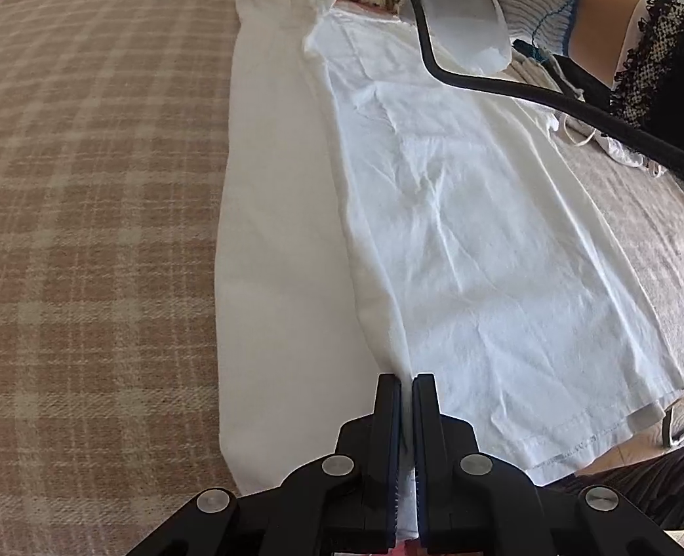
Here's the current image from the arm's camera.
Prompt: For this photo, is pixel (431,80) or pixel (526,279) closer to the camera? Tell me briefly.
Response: Looking at pixel (431,80) and pixel (526,279), what sits nearer the lens is pixel (526,279).

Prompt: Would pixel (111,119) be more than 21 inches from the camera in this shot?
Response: No

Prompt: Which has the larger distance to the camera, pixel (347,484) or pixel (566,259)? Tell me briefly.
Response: As for pixel (347,484) and pixel (566,259), the farther away is pixel (566,259).

